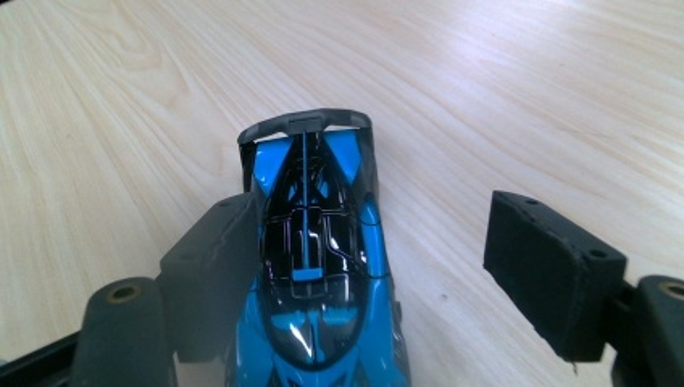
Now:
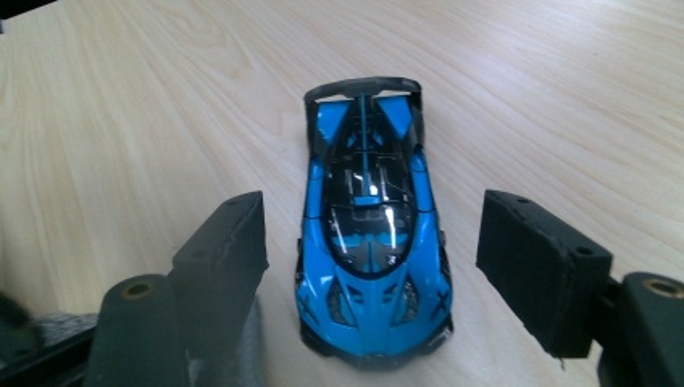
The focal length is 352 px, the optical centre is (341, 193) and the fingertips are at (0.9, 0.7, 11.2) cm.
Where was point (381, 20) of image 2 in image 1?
[332, 31]
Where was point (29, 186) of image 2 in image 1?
out of view
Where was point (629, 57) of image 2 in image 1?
[597, 66]
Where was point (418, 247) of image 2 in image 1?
[370, 325]
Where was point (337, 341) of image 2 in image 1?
out of view
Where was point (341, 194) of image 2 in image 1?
[279, 262]
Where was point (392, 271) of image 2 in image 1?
[340, 359]
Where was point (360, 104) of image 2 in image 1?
[302, 144]
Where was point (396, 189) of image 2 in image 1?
[340, 256]
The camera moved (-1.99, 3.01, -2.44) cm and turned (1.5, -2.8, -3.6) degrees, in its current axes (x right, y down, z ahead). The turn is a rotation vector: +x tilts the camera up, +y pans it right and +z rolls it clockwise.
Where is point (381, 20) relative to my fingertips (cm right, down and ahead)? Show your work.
Same point in image 1: (332, 31)
Lens distortion: small
Without the rotation = (332, 31) rotated by (-1.5, 2.8, 3.6) degrees = (359, 42)
Shift in x = 359 − 381 = -22 px
Pixels from centre = 359 − 341 = 18 px
Depth = (focal length × move right − pixels from centre × move ahead) ÷ shift = (352 × (-1.99) − 18 × (-2.44)) ÷ (-22) = (-700.48 − (-43.92)) ÷ (-22) = -656.56 ÷ (-22) = 29.8 cm
Right of the camera ≈ 3.4 cm
Down from the camera ≈ -14.8 cm
Offset = (right, down, depth) − fingertips = (3.4, -14.8, 29.8) − (0.9, 0.7, 11.2) = (2.5, -15.5, 18.6) cm
Between the fingers? no
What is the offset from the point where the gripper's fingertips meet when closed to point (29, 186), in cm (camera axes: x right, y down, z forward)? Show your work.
Same point in image 1: out of view, so can't triangulate
Estimated depth ≈ 23.7 cm
Right of the camera ≈ -21.2 cm
Down from the camera ≈ -0.5 cm
Offset = (right, down, depth) − fingertips = (-21.2, -0.5, 23.7) − (0.9, 0.7, 11.2) = (-22.1, -1.2, 12.5) cm
Between the fingers? no
